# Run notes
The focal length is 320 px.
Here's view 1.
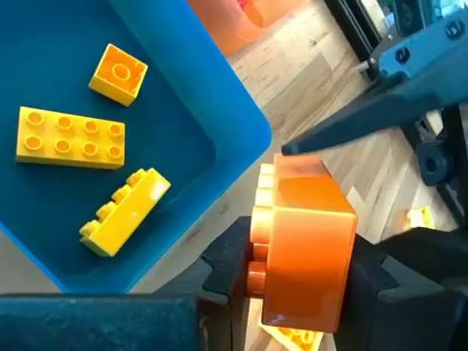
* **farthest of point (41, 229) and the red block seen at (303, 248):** point (41, 229)
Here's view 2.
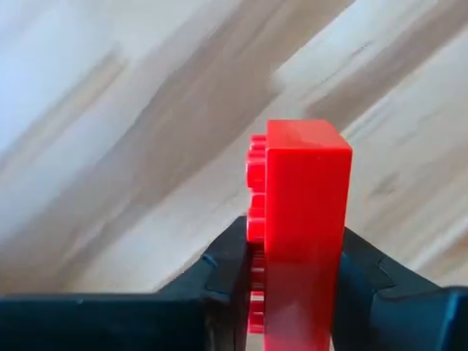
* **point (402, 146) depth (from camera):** 0.155 metres
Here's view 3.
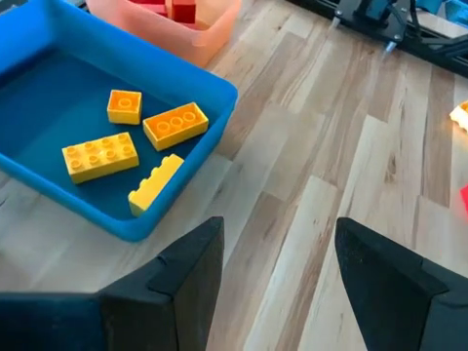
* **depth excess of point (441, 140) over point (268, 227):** 0.107 metres
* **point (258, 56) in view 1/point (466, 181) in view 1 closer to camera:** point (466, 181) in view 1
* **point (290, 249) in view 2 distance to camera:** 0.077 metres
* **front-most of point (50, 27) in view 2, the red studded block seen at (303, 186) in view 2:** the red studded block seen at (303, 186) in view 2
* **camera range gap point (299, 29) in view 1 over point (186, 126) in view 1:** 0.137 metres
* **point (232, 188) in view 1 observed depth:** 0.311 metres
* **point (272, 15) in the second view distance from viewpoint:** 0.146 metres
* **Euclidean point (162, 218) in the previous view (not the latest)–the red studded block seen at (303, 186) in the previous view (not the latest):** 0.109 metres
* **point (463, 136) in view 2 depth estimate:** 0.153 metres
